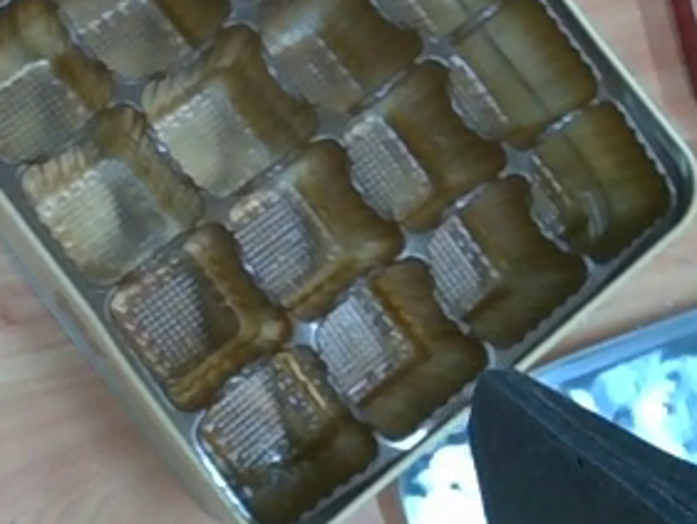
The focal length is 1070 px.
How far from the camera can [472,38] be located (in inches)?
14.05

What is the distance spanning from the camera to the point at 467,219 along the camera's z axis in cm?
35.3

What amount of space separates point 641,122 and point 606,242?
3.9 centimetres

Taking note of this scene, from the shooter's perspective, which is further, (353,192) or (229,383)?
(353,192)

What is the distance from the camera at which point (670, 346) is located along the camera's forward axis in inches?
15.85

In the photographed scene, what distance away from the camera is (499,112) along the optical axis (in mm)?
358

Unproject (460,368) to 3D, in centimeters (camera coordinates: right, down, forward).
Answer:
(3.2, 3.2, 33.2)

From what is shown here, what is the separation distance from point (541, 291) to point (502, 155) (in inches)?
1.79

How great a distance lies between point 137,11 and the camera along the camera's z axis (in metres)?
0.326

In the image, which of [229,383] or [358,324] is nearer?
[229,383]

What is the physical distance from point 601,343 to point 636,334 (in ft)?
0.043

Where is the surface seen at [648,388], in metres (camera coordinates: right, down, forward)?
(0.102, 0.044, 0.398)

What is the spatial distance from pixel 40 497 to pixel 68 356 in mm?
46

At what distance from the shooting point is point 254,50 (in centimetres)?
32.7

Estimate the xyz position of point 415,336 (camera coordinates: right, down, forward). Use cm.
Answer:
(1.9, 2.3, 34.1)

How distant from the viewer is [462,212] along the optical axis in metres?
0.350

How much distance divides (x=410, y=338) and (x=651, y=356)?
0.105 m

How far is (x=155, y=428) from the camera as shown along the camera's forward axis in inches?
12.30

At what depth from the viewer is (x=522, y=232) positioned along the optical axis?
0.351 m

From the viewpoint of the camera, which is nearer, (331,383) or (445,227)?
(331,383)

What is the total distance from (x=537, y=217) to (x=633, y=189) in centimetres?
3.5
